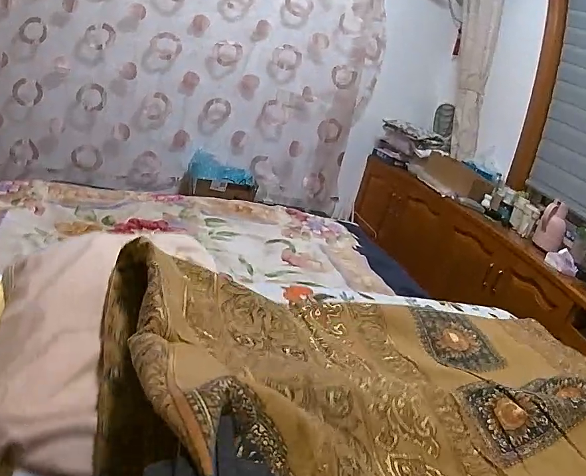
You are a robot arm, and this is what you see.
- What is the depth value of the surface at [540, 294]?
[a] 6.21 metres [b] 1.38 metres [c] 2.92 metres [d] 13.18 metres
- [b] 1.38 metres
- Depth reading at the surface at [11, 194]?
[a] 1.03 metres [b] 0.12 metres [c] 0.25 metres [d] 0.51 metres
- [a] 1.03 metres
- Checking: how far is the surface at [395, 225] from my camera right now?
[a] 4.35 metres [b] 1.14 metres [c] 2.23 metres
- [c] 2.23 metres
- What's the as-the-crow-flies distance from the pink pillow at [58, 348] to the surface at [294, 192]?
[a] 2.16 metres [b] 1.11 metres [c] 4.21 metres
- [a] 2.16 metres
